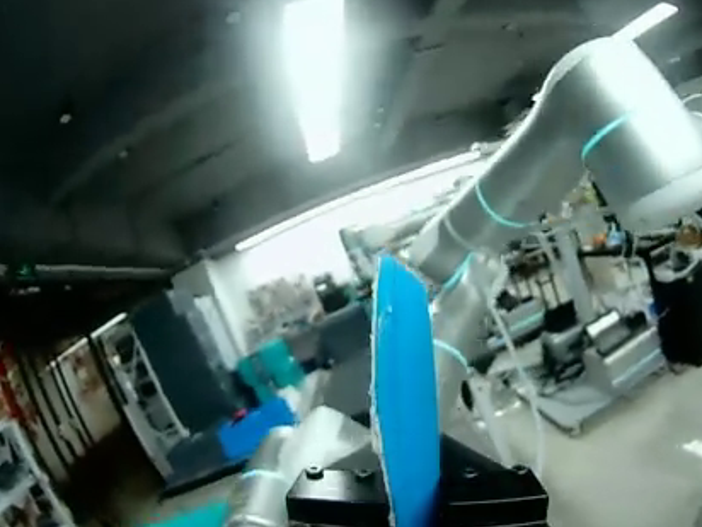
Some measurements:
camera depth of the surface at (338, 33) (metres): 1.67
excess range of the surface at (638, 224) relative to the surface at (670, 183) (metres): 0.04
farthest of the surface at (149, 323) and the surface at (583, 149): surface at (149, 323)
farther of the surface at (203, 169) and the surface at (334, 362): surface at (203, 169)
